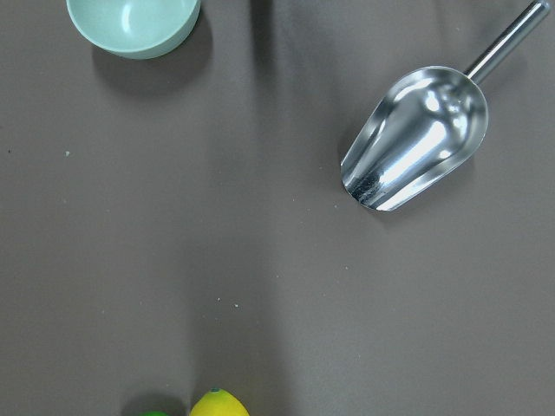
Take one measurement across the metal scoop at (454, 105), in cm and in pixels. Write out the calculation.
Real size ~ 8.7 cm
Edges: (426, 67), (481, 142)
Apparent size = sqrt((481 - 426)**2 + (142 - 67)**2) = 93 px
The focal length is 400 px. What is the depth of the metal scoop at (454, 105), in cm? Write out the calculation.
Depth = focal length * real size / apparent size = 400 * 8.7 / 93 = 37.4 cm
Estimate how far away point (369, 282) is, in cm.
40.0
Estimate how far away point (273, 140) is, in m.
0.420
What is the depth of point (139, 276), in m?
0.419
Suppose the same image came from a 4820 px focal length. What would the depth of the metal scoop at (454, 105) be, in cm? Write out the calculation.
Depth = focal length * real size / apparent size = 4820 * 8.7 / 93 = 450.9 cm
